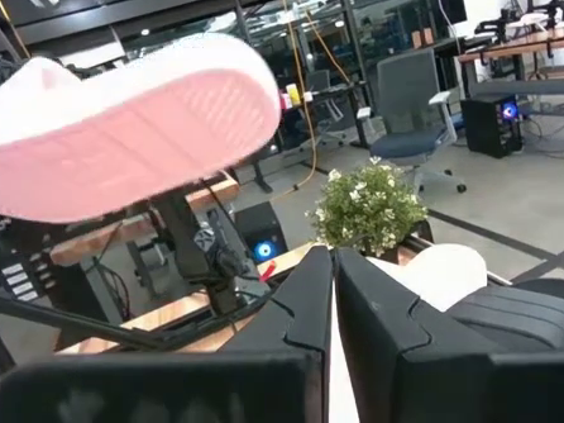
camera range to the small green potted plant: 25.0 in.
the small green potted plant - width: 6.7 in.
